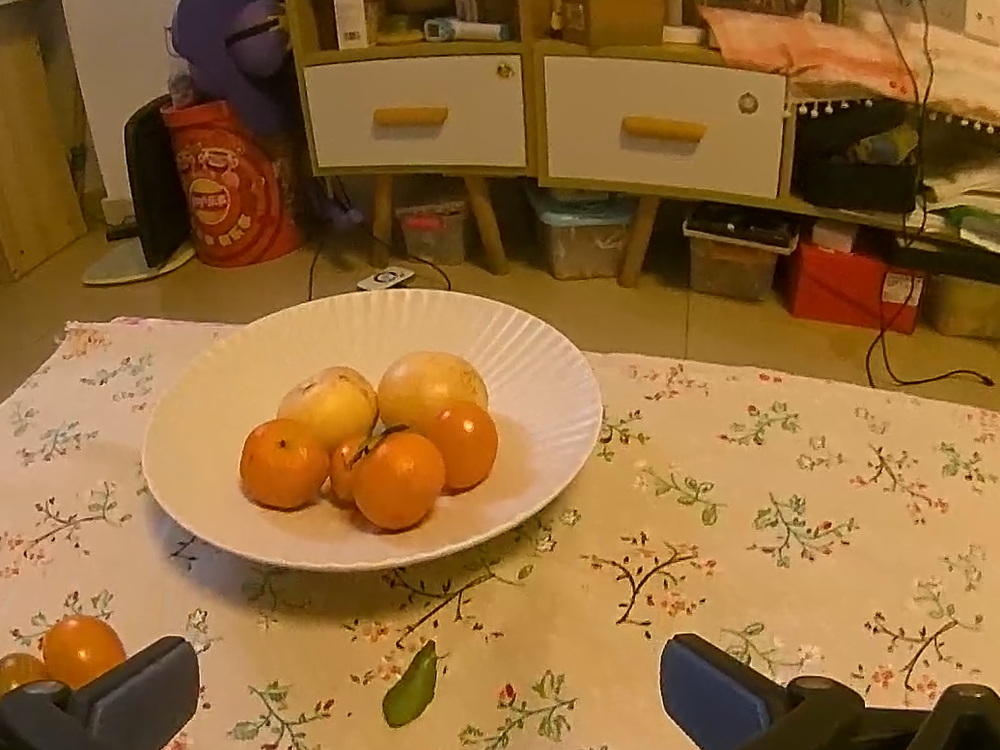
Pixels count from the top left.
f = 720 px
Operator: The orange tomato at <282, 466> width? Tell me briefly.
Robot: Maybe 1.5 in.
Operator: What is the distance between the orange tomato at <282, 466> and the white ribbed plate at <544, 397>, measured point to point? Tell me briefly.
Robot: Just about 4.9 in.
